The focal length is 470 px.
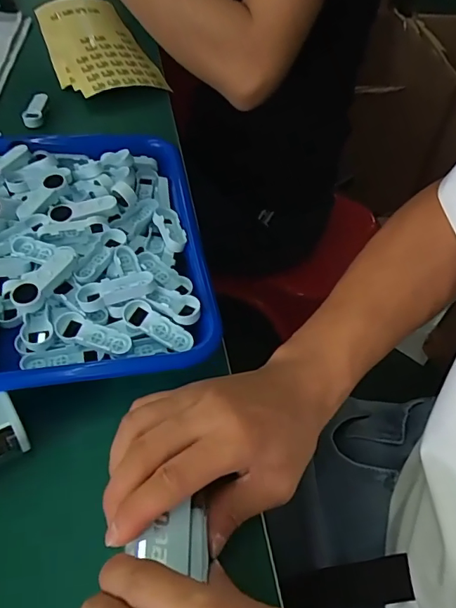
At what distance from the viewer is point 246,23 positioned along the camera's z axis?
0.40 meters

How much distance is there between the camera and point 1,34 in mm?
560

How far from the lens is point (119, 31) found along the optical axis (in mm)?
577

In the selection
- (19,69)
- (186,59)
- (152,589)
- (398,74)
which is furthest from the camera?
(398,74)

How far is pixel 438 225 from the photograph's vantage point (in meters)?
0.32

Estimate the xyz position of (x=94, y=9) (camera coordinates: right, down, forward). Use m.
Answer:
(-0.168, -0.371, 0.596)

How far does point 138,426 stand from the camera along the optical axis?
9.59 inches

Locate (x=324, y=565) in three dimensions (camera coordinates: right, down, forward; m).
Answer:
(0.062, 0.170, 0.303)

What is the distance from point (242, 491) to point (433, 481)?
11.4 cm

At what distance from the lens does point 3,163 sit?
375mm

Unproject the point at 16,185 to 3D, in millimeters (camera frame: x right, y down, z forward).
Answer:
(-166, -93, 371)

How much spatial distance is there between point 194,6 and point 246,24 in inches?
1.80

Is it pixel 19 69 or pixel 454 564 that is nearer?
pixel 454 564

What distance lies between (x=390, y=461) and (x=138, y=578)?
22.4cm

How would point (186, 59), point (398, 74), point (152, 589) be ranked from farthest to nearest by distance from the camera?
1. point (398, 74)
2. point (186, 59)
3. point (152, 589)

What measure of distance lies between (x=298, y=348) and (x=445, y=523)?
0.408 ft

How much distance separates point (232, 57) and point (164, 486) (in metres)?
0.35

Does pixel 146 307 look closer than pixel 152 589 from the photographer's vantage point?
No

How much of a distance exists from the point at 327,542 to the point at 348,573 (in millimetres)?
30

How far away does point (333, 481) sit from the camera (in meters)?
0.34

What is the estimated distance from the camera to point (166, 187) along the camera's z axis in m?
0.40

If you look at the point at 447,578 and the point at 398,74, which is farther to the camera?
the point at 398,74

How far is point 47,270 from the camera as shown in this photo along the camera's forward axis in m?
0.31
